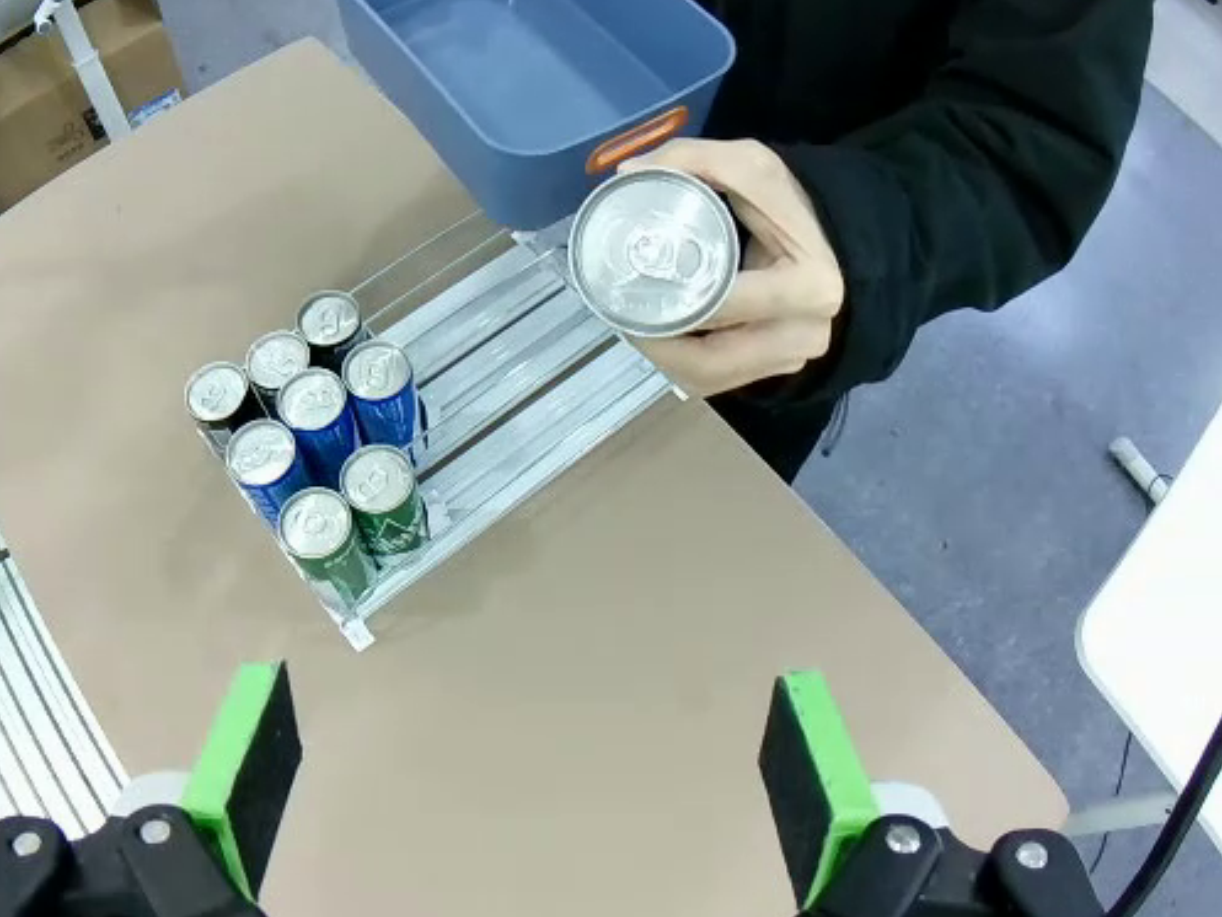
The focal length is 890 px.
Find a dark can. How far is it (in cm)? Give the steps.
Position in the image: (311, 406)
Opposite edges: (298, 441), (350, 412)
Size in the image = √((350 - 298)² + (441 - 412)²) = 60 px
True size ≈ 4.3 cm
Depth = focal length × true size / size in the image = 890 × 4.3 / 60 = 63.8 cm
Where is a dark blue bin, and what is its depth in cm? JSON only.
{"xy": [534, 50], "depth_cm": 65.2}
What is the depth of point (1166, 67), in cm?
235.7
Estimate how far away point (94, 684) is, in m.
0.68
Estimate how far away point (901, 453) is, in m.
1.77
